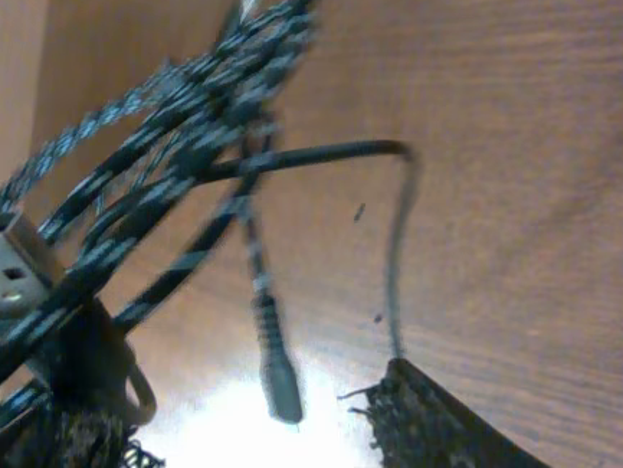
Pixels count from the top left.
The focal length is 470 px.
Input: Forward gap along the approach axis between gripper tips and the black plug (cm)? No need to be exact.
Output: 17 centimeters
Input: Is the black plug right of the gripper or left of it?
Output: right
